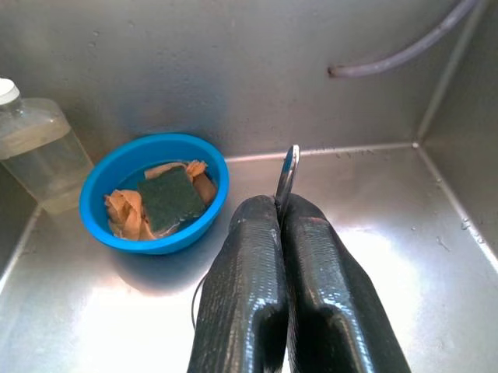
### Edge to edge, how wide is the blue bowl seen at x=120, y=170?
163mm

